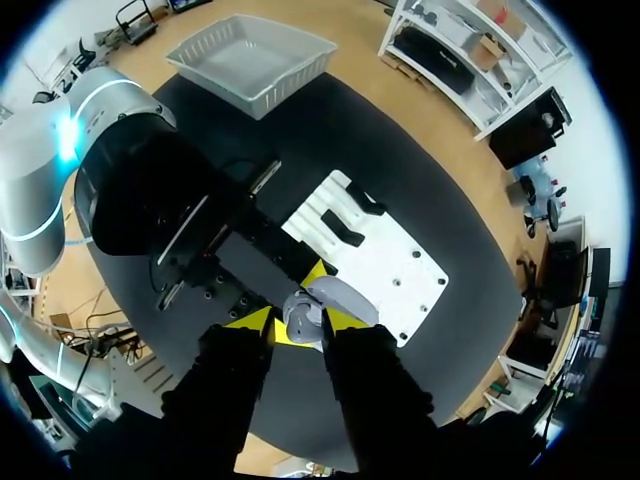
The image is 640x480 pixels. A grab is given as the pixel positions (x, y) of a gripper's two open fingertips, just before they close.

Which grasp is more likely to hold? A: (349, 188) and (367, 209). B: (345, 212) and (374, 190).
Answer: B

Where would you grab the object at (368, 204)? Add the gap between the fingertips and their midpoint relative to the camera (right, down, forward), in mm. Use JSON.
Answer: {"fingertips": [[350, 217], [370, 186]], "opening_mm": 64, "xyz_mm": [85, -51, 326]}

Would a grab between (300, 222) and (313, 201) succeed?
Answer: No

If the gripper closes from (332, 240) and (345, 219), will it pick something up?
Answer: Yes

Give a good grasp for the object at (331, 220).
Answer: [[330, 241], [347, 219]]

